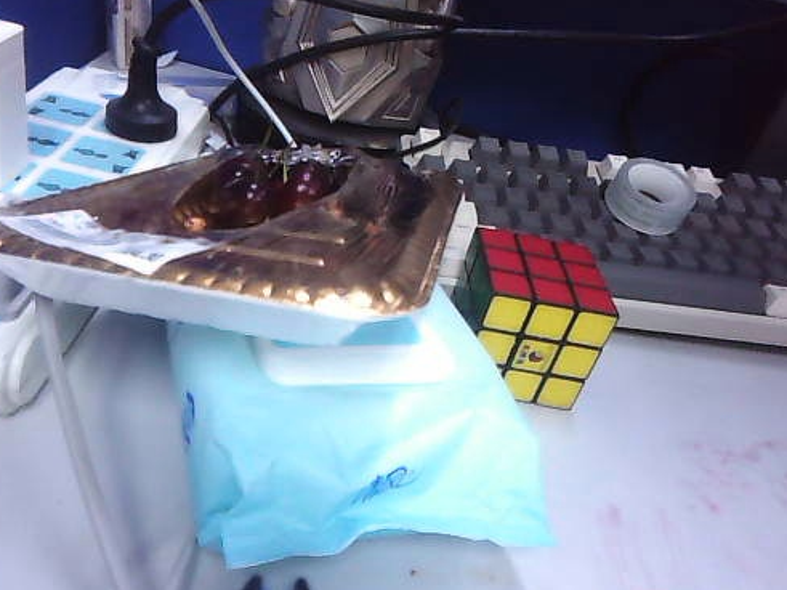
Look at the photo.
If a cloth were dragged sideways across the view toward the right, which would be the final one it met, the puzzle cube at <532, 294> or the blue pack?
the puzzle cube

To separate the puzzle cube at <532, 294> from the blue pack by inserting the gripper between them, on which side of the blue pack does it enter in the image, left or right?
right

